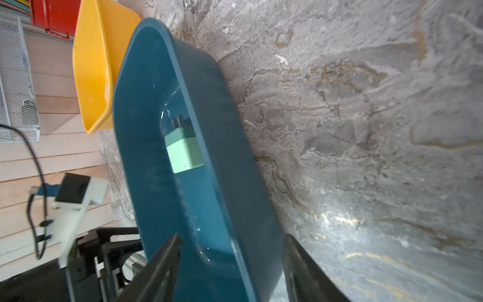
Right now, the dark blue plastic storage bin at (208,202) is 11.8 centimetres from the gripper tips.
Distance from the fingertips to the yellow tray at (108,22): 29.1 centimetres.
